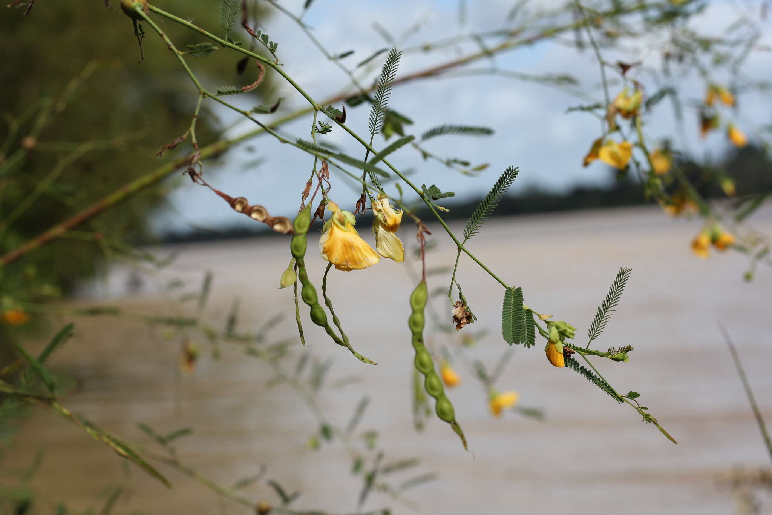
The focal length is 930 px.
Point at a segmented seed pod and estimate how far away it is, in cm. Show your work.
Location: (428, 361)
Endpoints: (415, 287), (464, 448)
Size in the image = sqrt((464 - 415)**2 + (448 - 287)**2) = 168 px
Real size ~ 5.4 cm
Depth = focal length * real size / size in the image = 930 * 5.4 / 168 = 29.9 cm
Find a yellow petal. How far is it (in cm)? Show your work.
Location: (346, 248)
Endpoints: (322, 236), (374, 263)
Size in the image = sqrt((374 - 322)**2 + (263 - 236)**2) = 59 px
Real size ~ 1.9 cm
Depth = focal length * real size / size in the image = 930 * 1.9 / 59 = 29.9 cm
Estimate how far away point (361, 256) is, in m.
0.290
